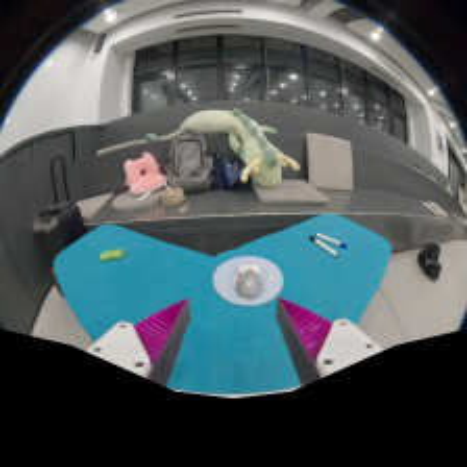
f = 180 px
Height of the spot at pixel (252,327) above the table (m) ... 0.000
